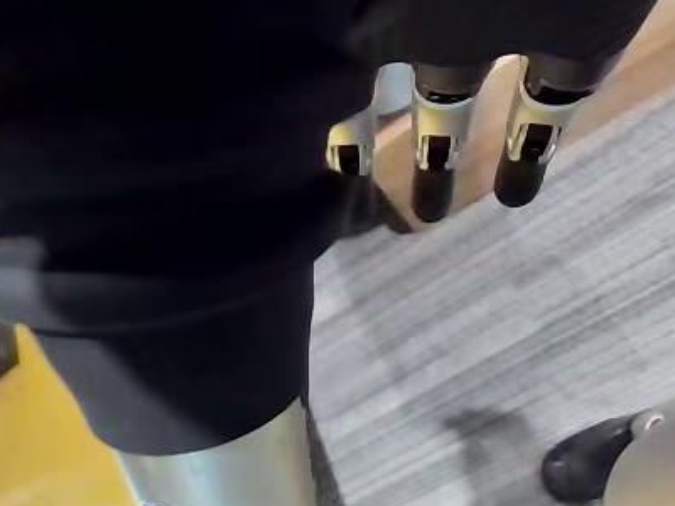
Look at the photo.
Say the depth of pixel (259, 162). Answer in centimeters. 5.7 cm
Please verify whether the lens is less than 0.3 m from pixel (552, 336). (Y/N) N
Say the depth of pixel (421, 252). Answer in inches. 27.4 in
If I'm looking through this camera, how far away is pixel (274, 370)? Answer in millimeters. 67 mm
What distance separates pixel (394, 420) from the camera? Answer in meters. 0.633 m
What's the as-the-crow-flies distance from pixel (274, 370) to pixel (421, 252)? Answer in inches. 25.3 in
